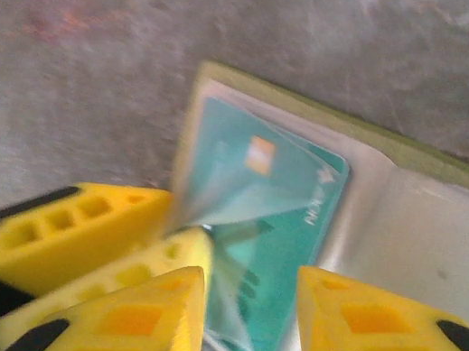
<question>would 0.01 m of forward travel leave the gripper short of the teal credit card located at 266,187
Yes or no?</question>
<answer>yes</answer>
